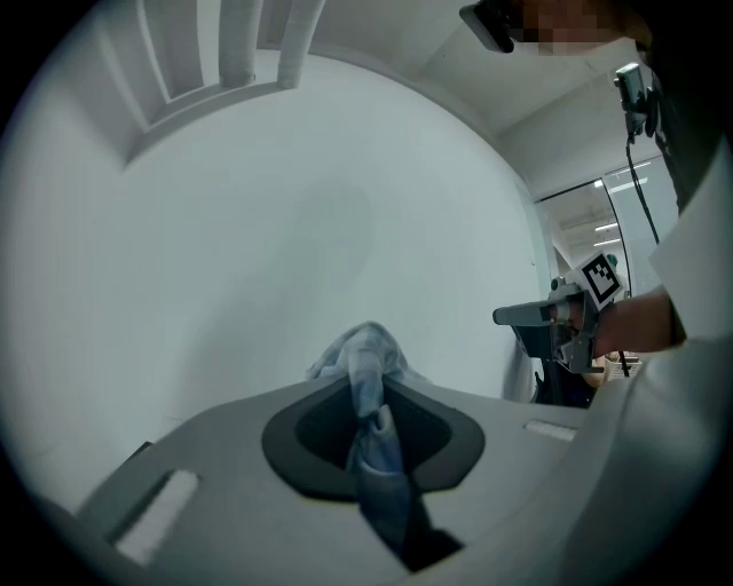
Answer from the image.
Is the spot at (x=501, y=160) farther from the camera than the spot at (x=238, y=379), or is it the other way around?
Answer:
spot at (x=501, y=160)
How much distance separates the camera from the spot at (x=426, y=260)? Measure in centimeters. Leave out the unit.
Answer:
56.4
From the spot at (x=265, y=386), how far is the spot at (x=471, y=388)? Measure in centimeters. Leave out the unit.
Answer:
78.2
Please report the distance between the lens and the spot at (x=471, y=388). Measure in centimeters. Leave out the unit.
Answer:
63.5
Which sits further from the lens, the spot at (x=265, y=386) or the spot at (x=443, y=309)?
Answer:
spot at (x=443, y=309)
